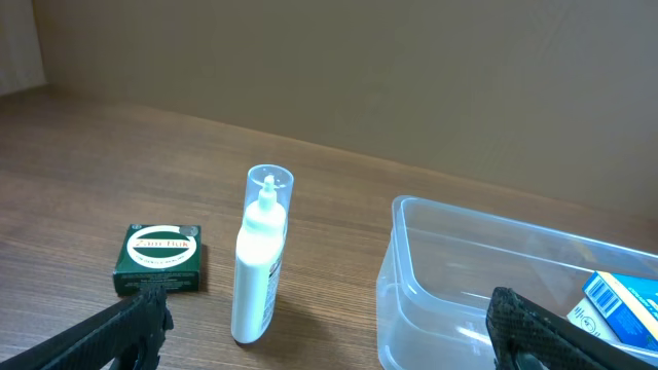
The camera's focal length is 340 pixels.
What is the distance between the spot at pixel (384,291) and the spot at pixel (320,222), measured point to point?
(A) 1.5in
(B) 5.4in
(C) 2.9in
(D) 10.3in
(B)
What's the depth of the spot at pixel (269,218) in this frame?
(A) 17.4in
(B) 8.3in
(B)
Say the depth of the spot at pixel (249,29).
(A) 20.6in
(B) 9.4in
(A)
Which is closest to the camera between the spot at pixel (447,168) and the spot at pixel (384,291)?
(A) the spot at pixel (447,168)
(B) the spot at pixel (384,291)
(B)
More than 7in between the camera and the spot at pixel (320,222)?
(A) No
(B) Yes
(B)
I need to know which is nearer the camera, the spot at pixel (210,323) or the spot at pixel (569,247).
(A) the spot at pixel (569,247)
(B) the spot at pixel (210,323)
(B)
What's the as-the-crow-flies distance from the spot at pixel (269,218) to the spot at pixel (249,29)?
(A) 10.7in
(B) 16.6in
(B)
